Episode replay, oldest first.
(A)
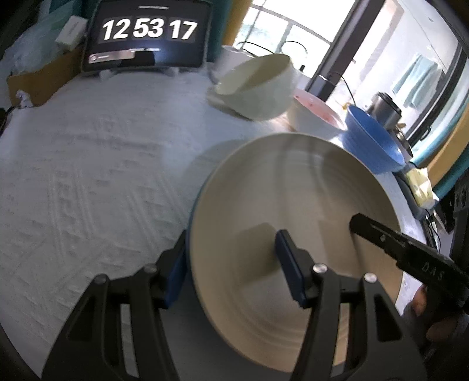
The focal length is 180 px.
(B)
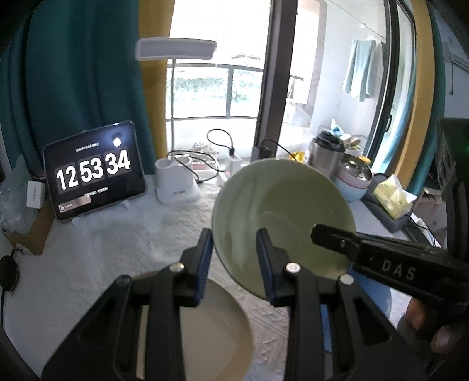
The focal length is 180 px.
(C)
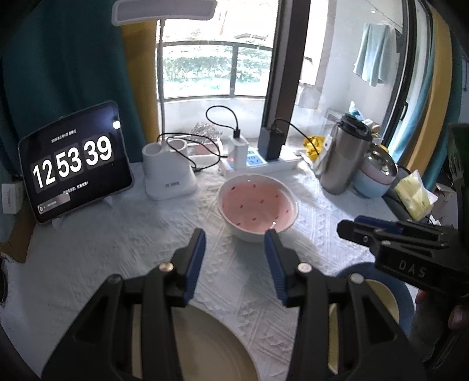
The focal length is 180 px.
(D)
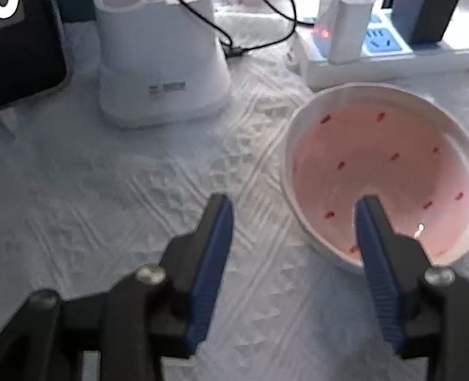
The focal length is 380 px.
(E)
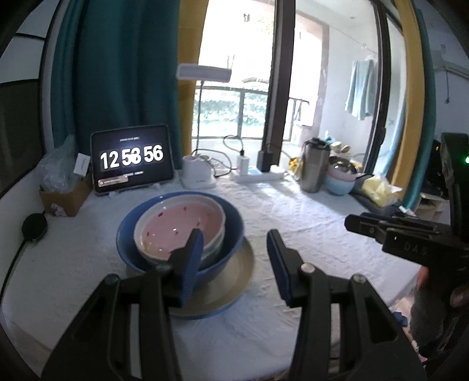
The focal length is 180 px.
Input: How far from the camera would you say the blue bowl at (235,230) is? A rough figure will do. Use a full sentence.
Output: The z-distance from the camera to the blue bowl at (235,230) is 0.22 m.
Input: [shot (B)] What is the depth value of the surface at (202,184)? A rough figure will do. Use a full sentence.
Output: Measured from the camera, the surface at (202,184) is 0.46 m away.
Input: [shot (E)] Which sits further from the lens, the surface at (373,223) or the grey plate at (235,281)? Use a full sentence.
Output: As for the grey plate at (235,281) and the surface at (373,223), the farther away is the grey plate at (235,281).
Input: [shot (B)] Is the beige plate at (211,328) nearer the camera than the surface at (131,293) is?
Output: no
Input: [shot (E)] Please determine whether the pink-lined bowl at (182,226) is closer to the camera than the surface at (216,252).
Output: no
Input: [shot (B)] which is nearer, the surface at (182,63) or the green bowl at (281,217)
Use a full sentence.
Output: In the depth comparison of the surface at (182,63) and the green bowl at (281,217), the closer one is the green bowl at (281,217).
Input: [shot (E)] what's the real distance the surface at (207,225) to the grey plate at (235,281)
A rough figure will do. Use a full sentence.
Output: A straight line from the surface at (207,225) to the grey plate at (235,281) would be 0.09 m long.
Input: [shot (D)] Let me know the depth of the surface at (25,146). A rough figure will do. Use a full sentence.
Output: The surface at (25,146) appears at a camera distance of 0.25 m.
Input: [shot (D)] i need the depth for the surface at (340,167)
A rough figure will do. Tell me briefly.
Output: The depth at the surface at (340,167) is 0.23 m.
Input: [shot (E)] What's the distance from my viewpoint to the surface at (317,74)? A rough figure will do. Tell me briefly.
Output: The depth at the surface at (317,74) is 1.84 m.
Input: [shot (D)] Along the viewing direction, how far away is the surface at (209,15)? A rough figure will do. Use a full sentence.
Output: The distance from the camera to the surface at (209,15) is 0.24 m.
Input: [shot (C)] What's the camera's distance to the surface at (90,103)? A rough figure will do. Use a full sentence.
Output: The distance between the lens and the surface at (90,103) is 0.23 m.
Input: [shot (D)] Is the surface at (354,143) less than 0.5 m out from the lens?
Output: yes
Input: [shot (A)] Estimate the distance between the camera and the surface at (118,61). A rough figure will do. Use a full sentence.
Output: The z-distance from the camera to the surface at (118,61) is 0.21 m.
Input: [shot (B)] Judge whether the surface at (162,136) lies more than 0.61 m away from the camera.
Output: no
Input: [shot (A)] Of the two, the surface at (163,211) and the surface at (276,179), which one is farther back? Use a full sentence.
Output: Looking at the surface at (163,211) and the surface at (276,179), the one further back is the surface at (276,179).
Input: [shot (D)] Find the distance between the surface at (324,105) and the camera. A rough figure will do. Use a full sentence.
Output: The distance from the camera to the surface at (324,105) is 0.21 m.
